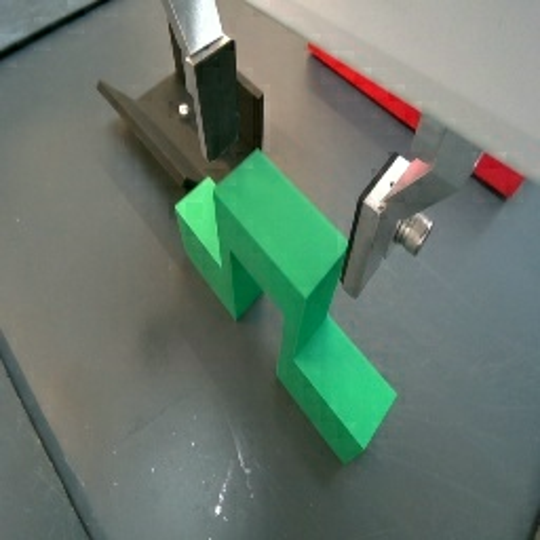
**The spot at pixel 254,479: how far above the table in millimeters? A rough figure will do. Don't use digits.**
zero millimetres

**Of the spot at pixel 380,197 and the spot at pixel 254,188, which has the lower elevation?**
the spot at pixel 254,188

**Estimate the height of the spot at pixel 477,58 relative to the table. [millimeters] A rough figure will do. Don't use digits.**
one hundred eighty-six millimetres

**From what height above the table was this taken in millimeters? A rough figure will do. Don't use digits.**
two hundred twenty millimetres

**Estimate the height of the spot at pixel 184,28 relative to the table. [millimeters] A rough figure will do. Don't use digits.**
one hundred forty-three millimetres

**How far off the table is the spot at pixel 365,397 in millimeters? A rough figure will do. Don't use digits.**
forty-five millimetres

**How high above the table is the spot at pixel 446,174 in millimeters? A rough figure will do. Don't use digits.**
one hundred fifty-five millimetres

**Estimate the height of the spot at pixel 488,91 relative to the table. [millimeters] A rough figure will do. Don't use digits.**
one hundred eighty-three millimetres

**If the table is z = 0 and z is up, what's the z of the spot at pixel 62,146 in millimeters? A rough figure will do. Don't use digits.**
zero millimetres

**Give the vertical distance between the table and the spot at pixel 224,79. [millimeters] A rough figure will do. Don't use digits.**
one hundred twenty-three millimetres

